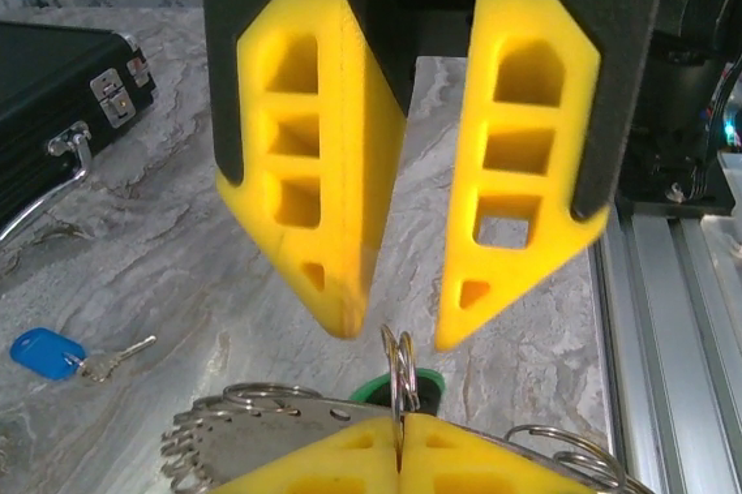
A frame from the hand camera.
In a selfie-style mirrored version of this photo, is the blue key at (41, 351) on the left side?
No
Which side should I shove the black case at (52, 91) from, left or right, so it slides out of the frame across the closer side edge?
Right
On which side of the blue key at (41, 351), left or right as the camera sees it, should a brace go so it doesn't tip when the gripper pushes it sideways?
Left
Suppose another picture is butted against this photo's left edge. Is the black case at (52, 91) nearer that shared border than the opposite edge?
Yes
